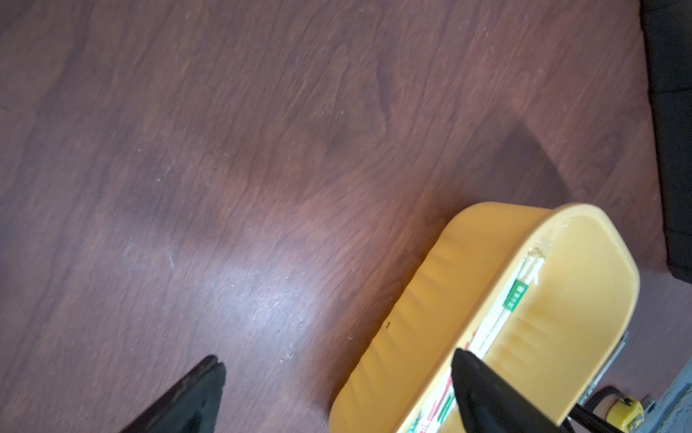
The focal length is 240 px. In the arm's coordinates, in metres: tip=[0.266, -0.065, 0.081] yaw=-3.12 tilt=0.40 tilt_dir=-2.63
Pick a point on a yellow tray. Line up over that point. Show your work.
Yellow tray: at (558, 337)
Where the gripper would land: (306, 274)
Offset right in the picture ≈ 0.236 m
Offset up in the picture ≈ -0.095 m
Picture right, in the arm's axes = (cos(yaw), sin(yaw)) = (cos(-3.12), sin(-3.12)) = (-1.000, -0.022)
Picture up, in the arm's axes = (-sin(yaw), cos(yaw)) = (0.022, -1.000)
Move = offset right · picture right + offset up · picture up = 0.236 · (-1.000, -0.022) + (-0.095) · (0.022, -1.000) = (-0.238, 0.090) m
Goal = tip + move = (0.266, -0.065) + (-0.238, 0.090) = (0.028, 0.025) m
Distance to move = √((-0.238)² + 0.090²) = 0.254 m
Lined up already (within 0.02 m)? 0.254 ≥ 0.02, so no
